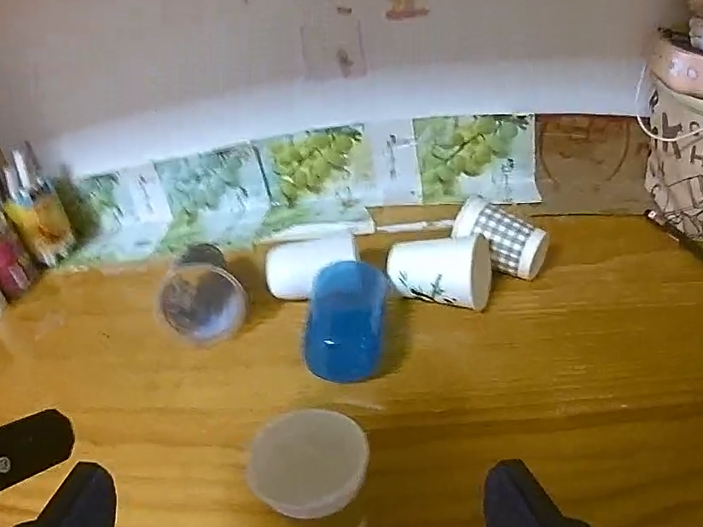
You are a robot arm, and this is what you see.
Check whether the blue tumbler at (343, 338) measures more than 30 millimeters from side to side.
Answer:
yep
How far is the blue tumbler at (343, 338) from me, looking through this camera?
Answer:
Its depth is about 41.6 centimeters.
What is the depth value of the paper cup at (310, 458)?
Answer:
Depth: 29.9 centimeters.
